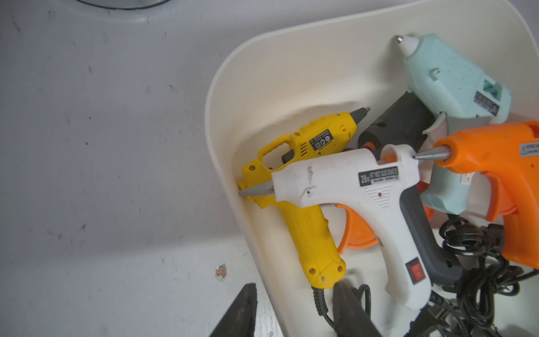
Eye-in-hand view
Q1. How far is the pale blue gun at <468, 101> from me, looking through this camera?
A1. Roughly 14.0 centimeters from the viewpoint.

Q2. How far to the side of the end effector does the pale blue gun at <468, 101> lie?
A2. My estimate is 14.4 centimeters right.

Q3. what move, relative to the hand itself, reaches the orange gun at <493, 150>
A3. It's 14.1 centimeters right, 4.5 centimeters up and 5.3 centimeters forward.

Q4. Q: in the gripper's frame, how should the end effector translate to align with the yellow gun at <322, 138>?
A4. Jog 3.7 centimeters right and 4.4 centimeters up.

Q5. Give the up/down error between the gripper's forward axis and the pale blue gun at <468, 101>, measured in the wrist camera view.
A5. Target offset 7.0 centimeters up.

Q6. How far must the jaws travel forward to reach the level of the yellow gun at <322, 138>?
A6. It's 8.0 centimeters.

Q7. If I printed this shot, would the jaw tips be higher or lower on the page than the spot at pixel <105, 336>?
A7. In the shot, the jaw tips appear higher than the spot at pixel <105, 336>.

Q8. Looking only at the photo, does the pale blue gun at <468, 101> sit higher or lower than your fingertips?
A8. In the photo, the pale blue gun at <468, 101> appears higher than the fingertips.

